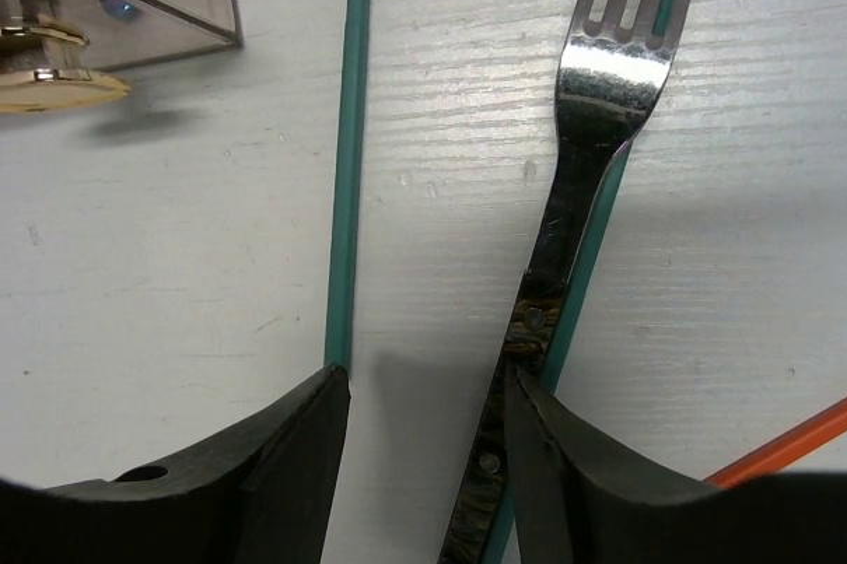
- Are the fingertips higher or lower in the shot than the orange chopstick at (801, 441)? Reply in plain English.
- The fingertips are higher in the shot.
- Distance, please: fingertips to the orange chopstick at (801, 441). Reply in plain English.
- It measures 11cm.
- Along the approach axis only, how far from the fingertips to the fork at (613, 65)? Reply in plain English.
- 4cm.
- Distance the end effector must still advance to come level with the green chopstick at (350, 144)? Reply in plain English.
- About 5cm.
